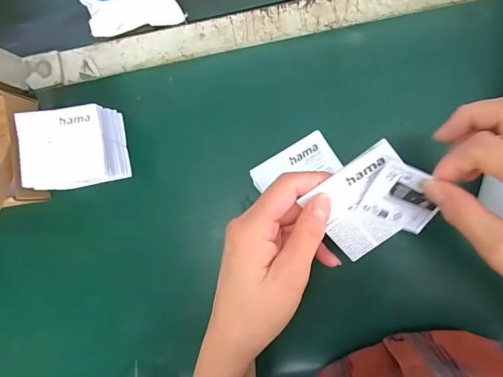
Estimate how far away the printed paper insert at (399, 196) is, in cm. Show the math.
Edge pixels: (373, 180), (437, 213)
Physical span: about 5.0 cm
Span in the image = sqrt((437 - 373)^2 + (213 - 180)^2) = 72 px
Focal length: about 380 px
Distance = focal length * physical span / span in the image = 380 * 5.0 / 72 = 26.4 cm
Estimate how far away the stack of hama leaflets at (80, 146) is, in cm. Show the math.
Edge pixels: (18, 146), (127, 146)
Physical span: about 11.1 cm
Span in the image = 127 - 18 = 109 px
Distance = focal length * physical span / span in the image = 380 * 11.1 / 109 = 38.7 cm
